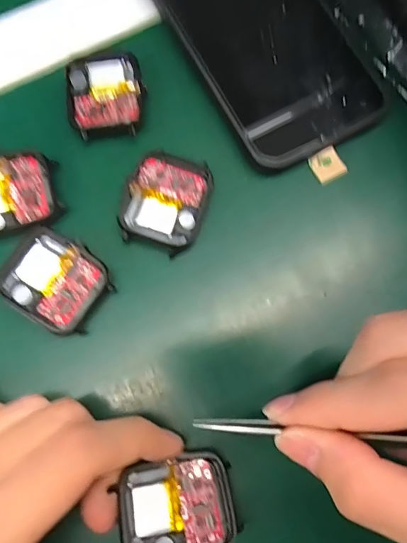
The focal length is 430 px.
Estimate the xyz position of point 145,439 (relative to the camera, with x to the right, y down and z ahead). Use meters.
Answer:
(-0.021, 0.062, 0.156)

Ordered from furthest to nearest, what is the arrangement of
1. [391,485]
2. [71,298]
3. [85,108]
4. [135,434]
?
[85,108] → [71,298] → [135,434] → [391,485]

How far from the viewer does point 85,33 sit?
0.234 m

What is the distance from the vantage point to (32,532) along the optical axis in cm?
12.1

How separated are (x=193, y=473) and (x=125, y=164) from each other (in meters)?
0.146

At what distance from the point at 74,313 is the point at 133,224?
1.90 inches

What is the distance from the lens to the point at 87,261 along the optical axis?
0.191 m

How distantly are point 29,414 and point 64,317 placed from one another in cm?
4.5

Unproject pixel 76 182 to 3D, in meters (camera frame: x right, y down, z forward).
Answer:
(-0.062, -0.043, 0.208)

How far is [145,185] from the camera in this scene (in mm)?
202

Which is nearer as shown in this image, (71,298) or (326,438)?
(326,438)

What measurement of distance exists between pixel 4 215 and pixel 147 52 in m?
0.114

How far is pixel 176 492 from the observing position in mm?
168

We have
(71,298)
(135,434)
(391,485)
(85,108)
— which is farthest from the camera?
(85,108)

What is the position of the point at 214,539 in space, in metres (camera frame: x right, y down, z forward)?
(0.004, 0.102, 0.163)

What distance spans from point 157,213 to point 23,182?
6.4 cm

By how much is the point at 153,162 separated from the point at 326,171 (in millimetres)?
87

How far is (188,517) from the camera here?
164 millimetres

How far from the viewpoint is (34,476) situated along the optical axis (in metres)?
0.128

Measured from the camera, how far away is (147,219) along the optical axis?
0.199 meters

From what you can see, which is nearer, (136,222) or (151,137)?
(136,222)

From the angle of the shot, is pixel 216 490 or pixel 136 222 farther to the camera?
pixel 136 222

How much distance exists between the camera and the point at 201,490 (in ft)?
0.557
